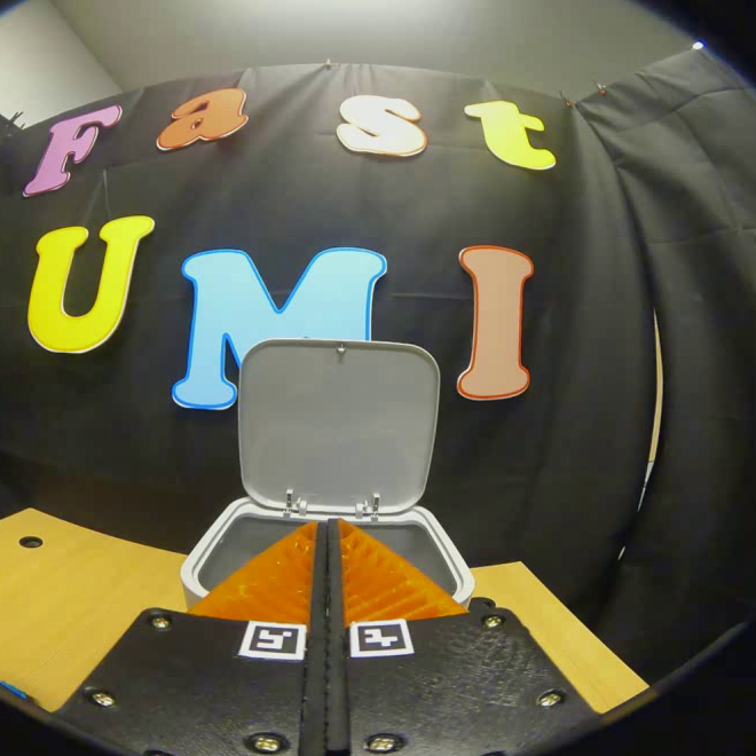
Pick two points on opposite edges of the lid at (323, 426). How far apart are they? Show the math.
Real span ≈ 19.4 cm
Endpoints: (239, 423), (434, 430)
Apparent span = √((434 − 239)² + (430 − 423)²) = 195 px
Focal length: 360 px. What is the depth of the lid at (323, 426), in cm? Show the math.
Distance = focal length × real span ÷ apparent span = 360 × 19.4 ÷ 195 = 35.8 cm
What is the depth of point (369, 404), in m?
0.34
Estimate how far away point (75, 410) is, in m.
0.58
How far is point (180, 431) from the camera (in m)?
0.58
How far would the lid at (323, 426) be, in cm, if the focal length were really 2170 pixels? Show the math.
Distance = focal length × real span ÷ apparent span = 2170 × 19.4 ÷ 195 = 215.9 cm
